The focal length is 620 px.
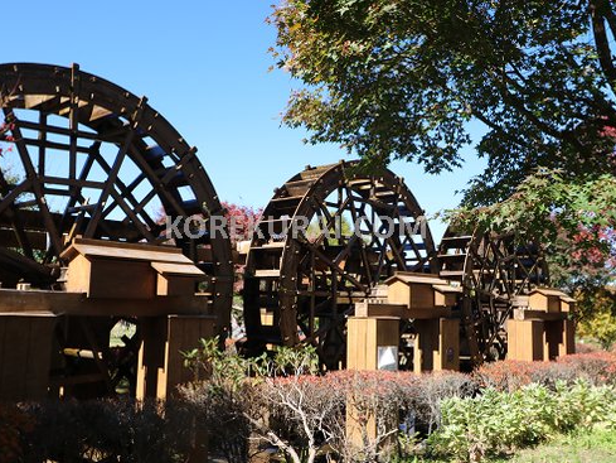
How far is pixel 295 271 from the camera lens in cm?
1127

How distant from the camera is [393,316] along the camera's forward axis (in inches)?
405

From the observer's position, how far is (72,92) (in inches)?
340

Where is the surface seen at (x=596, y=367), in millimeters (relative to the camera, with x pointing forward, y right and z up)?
(13037, 5961, -2812)

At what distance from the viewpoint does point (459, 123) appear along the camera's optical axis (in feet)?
28.5

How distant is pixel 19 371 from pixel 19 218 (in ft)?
12.9

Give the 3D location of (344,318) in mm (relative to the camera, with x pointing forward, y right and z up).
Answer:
(12588, 734, -1749)

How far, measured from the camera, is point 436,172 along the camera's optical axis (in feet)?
29.2

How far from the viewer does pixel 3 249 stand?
814 centimetres

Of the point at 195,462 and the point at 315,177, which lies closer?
the point at 195,462

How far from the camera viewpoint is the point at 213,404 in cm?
631

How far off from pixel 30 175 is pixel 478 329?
12070mm

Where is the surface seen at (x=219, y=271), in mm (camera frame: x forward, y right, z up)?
(10285, -1456, -665)

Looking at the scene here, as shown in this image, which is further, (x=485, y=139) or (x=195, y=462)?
(x=485, y=139)

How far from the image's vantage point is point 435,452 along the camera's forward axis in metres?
8.02

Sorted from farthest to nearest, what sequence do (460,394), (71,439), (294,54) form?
(294,54) > (460,394) > (71,439)

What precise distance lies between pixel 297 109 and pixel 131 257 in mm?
6499

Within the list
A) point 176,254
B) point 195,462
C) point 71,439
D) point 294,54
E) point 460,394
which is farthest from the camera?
point 294,54

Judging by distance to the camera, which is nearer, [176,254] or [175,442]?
[175,442]

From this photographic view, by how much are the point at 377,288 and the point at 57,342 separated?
5609 millimetres

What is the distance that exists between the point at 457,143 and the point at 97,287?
5.24 m

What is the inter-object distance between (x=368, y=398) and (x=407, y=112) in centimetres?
377

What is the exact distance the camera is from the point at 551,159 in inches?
316
